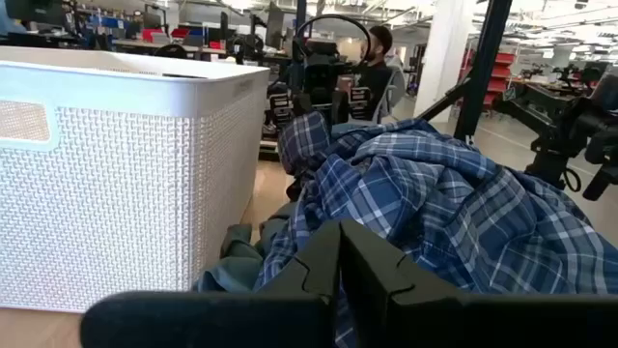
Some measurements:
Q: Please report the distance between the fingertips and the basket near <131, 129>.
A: 155 millimeters
